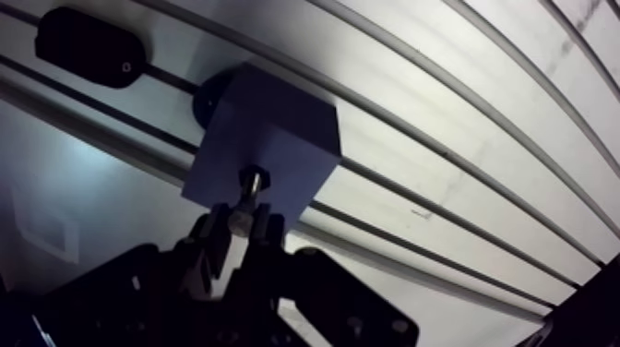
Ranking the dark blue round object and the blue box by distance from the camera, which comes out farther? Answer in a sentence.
The dark blue round object is the more distant one.

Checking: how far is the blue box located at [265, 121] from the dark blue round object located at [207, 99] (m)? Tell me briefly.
Around 0.076 m.

